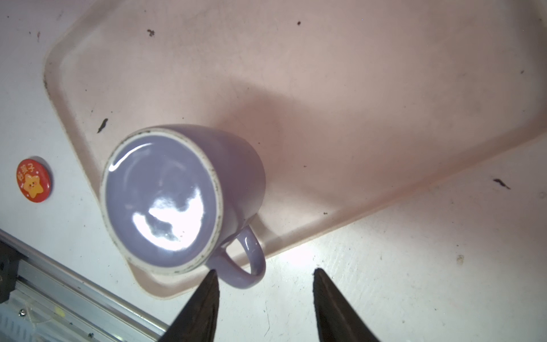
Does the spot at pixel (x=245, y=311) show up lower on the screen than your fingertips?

yes

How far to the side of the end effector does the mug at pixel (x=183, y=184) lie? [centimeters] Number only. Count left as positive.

4

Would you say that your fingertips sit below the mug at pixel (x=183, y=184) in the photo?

yes

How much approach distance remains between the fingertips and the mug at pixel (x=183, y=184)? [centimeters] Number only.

2

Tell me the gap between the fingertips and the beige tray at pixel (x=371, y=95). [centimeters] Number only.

15

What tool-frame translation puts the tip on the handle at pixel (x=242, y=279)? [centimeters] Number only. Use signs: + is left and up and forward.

1, -3, 2

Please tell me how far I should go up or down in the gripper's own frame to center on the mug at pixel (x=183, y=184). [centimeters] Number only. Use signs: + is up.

4

